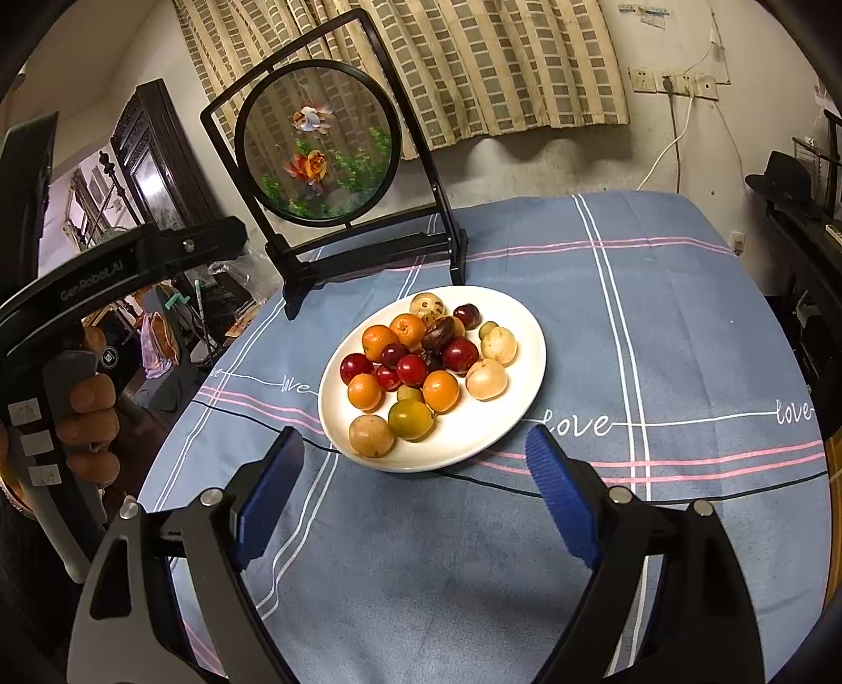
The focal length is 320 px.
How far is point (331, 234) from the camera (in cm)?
54.5
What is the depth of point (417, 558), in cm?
22.6
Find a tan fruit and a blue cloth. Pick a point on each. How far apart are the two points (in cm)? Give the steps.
Tan fruit: pixel (371, 435), depth ≈ 28.8 cm
Blue cloth: pixel (657, 327), depth ≈ 27.7 cm
Offset in the image plane ≈ 31.7 cm
Depth offset = 28.8 - 27.7 = 1.1 cm
Total distance = √(offset in the image plane² + depth offset²) = √(31.7² + 1.1²) = 31.7 cm
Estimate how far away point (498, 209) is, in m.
0.597
